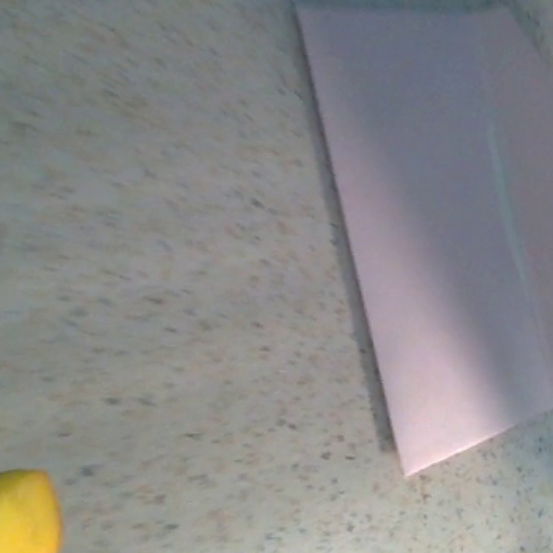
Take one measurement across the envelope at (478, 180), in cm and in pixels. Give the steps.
True size ≈ 21.8 cm
Opposite edges: (440, 13), (532, 414)
Size in the image = √((532 - 440)² + (414 - 13)²) = 411 px
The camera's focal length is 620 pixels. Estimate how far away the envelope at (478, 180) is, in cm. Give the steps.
Depth = focal length × true size / size in the image = 620 × 21.8 / 411 = 32.9 cm
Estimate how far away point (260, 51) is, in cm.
27.0
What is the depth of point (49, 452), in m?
0.217
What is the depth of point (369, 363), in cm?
28.3
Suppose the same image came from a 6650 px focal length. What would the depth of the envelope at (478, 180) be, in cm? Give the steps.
Depth = focal length × true size / size in the image = 6650 × 21.8 / 411 = 352.7 cm
